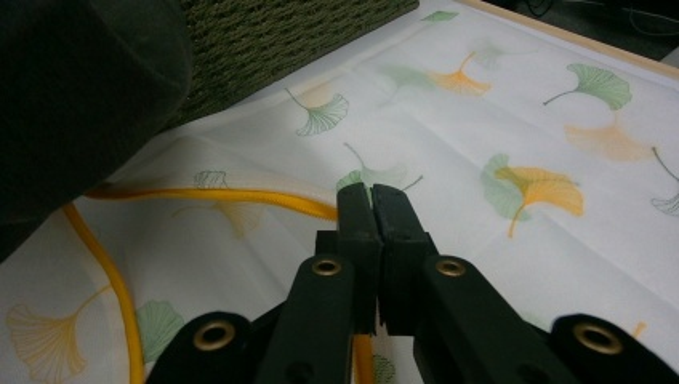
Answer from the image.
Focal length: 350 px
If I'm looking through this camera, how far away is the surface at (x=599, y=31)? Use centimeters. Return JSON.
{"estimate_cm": 141.5}
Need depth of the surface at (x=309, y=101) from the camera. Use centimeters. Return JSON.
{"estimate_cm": 30.4}
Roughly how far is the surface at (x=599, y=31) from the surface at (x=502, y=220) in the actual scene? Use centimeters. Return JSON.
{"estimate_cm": 168.9}
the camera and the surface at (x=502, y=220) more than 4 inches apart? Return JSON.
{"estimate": true}
